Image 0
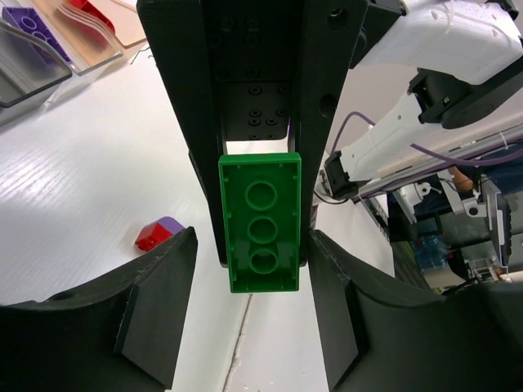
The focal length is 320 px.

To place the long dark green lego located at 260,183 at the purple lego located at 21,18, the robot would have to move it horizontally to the left in the image.
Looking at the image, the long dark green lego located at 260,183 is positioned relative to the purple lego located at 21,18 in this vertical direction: down.
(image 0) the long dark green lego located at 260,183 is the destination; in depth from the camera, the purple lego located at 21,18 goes closer
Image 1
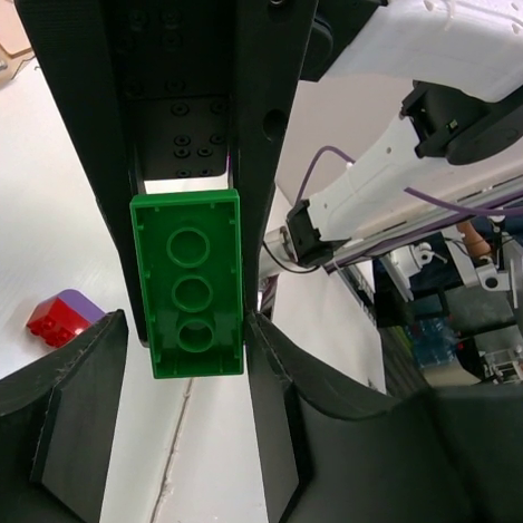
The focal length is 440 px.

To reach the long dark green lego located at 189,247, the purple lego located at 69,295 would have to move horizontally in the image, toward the right.
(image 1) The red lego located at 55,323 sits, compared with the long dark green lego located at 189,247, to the left in the photo.
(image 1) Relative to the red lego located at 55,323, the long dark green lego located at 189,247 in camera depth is closer.
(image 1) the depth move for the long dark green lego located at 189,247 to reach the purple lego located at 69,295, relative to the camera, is farther
